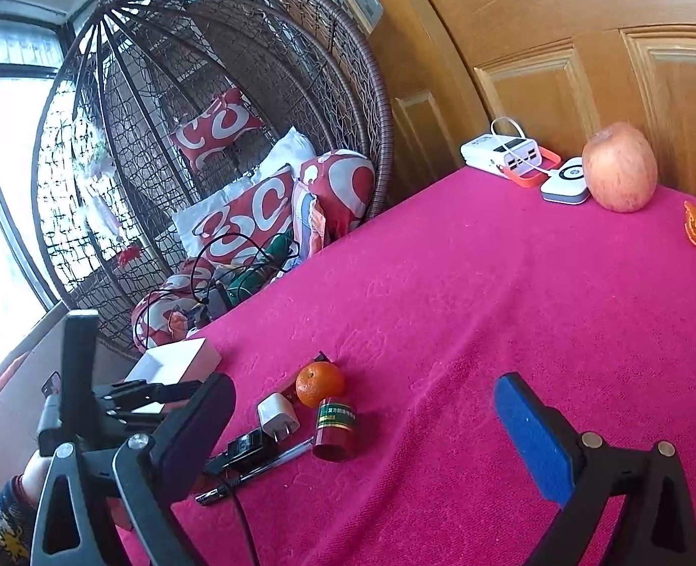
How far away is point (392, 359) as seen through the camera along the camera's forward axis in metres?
0.252

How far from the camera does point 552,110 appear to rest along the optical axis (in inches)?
12.34

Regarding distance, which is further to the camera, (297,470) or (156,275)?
(156,275)

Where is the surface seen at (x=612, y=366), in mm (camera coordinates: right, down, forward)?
(157, 50, 130)

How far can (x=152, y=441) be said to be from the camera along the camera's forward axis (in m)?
0.065

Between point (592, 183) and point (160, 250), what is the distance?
1144mm

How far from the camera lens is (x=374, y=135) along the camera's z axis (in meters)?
0.616

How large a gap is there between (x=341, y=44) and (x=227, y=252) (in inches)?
26.32

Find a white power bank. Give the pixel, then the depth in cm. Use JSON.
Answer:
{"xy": [503, 153], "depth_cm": 36.4}

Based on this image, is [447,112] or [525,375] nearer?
[525,375]

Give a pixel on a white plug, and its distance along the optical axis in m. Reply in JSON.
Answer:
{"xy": [277, 415], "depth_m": 0.231}

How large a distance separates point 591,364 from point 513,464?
0.256 feet

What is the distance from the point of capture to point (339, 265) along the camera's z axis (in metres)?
0.457

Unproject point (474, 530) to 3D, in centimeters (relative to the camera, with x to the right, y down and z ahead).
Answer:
(6.2, 12.7, 11.1)

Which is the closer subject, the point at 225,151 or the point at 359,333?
the point at 359,333

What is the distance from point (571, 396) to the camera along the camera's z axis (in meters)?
0.137

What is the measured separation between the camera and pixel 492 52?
345mm

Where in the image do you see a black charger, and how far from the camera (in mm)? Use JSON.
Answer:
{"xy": [246, 446], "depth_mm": 225}

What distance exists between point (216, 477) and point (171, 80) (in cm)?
112.1

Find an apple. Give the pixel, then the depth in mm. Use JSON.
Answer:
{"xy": [620, 168], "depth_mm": 176}

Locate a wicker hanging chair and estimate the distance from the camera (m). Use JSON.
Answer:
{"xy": [251, 44], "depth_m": 0.733}

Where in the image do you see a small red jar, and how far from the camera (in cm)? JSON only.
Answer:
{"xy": [334, 428], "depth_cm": 19.2}

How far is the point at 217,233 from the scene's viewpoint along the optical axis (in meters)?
0.920
